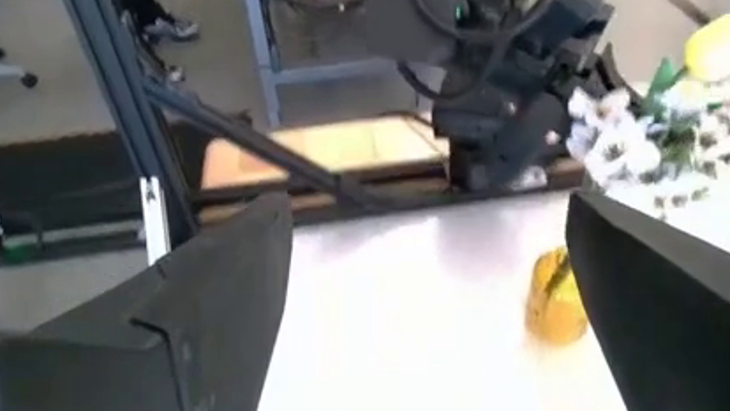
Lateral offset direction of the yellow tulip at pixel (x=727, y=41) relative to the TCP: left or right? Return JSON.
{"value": "right"}
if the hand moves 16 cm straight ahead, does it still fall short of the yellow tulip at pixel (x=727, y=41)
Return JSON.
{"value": true}
